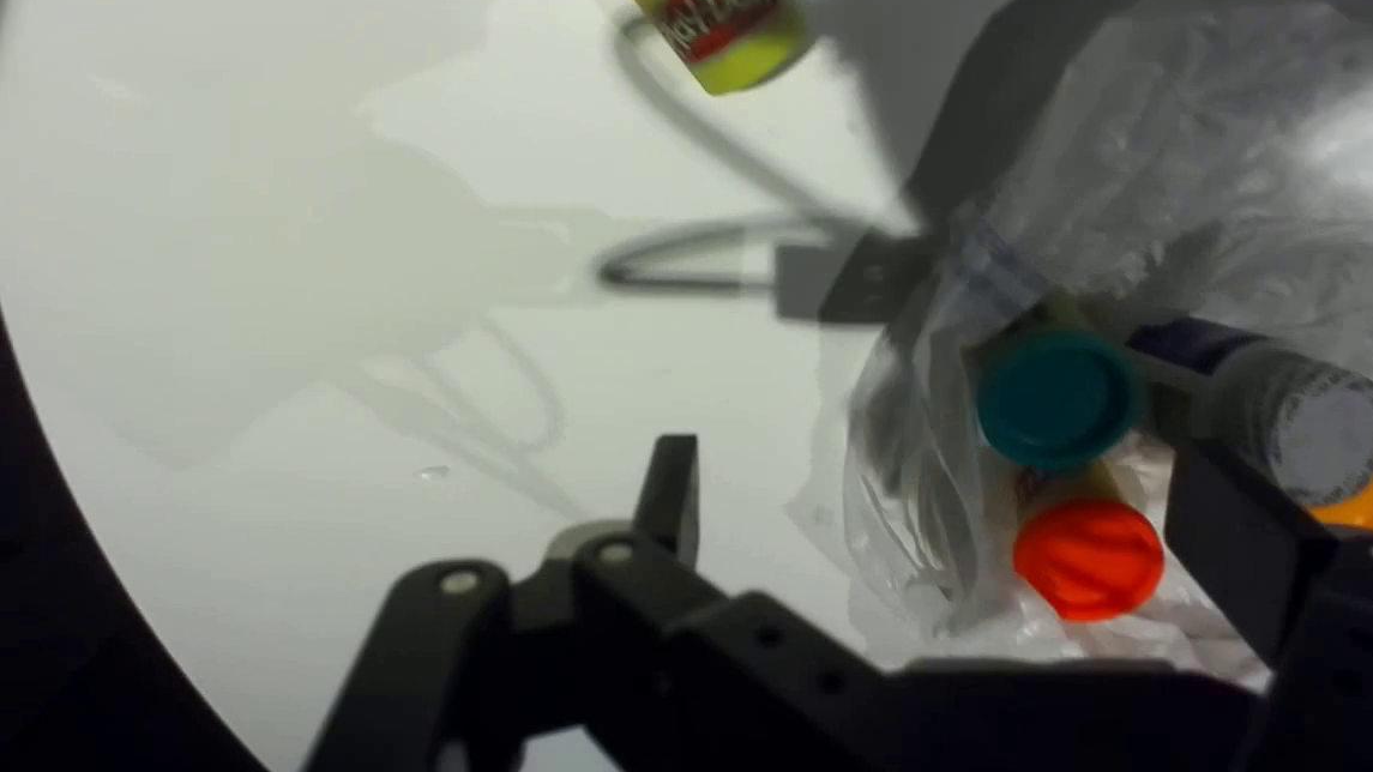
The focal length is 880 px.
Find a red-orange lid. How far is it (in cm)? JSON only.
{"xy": [1088, 562], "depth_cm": 31.0}
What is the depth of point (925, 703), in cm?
8.2
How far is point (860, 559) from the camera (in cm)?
37.8
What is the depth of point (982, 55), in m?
0.288
